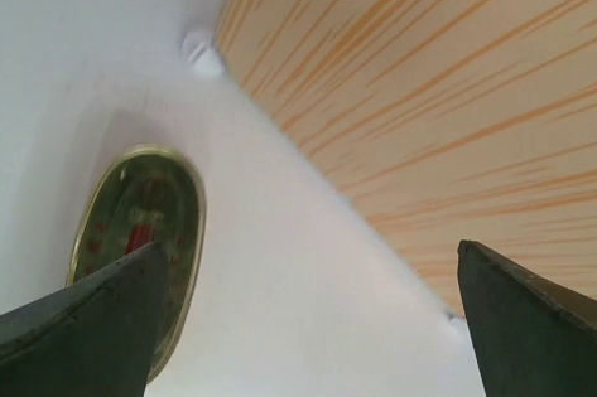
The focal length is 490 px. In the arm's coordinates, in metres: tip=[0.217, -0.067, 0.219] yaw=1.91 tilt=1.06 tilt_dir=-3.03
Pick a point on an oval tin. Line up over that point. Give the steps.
Oval tin: pixel (148, 198)
Where the gripper would land: (203, 260)
Offset right in the picture ≈ -0.040 m
Offset up in the picture ≈ 0.037 m
Picture right, in the arm's axes = (cos(yaw), sin(yaw)) = (cos(1.91), sin(1.91)) = (-0.333, 0.943)
Picture up, in the arm's axes = (-sin(yaw), cos(yaw)) = (-0.943, -0.333)
Move = offset right × picture right + offset up × picture up = -0.040 × (-0.333, 0.943) + 0.037 × (-0.943, -0.333) = (-0.022, -0.050) m
Target = tip + move = (0.217, -0.067) + (-0.022, -0.050) = (0.195, -0.117) m
Length of the move = √((-0.022)² + (-0.050)²) = 0.055 m
Lined up before the move (within 0.02 m)? 0.055 ≥ 0.02, so no
